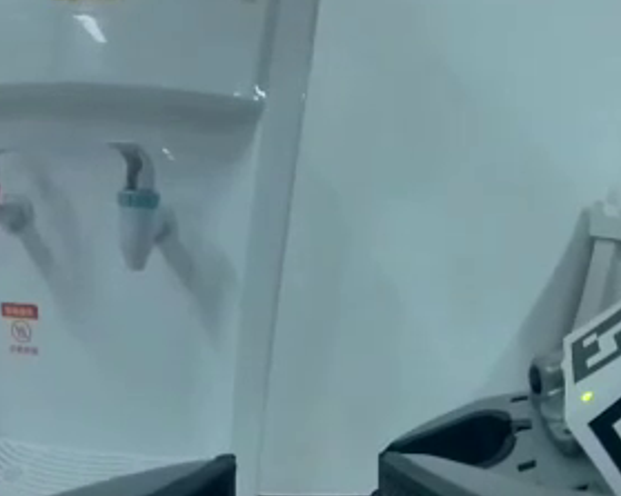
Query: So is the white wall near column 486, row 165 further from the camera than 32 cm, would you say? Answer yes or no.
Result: yes
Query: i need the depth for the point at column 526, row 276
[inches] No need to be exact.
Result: 24 in
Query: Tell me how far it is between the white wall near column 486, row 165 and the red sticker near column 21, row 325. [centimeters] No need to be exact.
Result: 69 cm
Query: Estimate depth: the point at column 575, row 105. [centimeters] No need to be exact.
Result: 59 cm
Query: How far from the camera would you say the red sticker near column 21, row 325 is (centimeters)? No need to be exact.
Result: 21 cm
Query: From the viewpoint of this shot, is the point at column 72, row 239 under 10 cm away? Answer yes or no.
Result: no
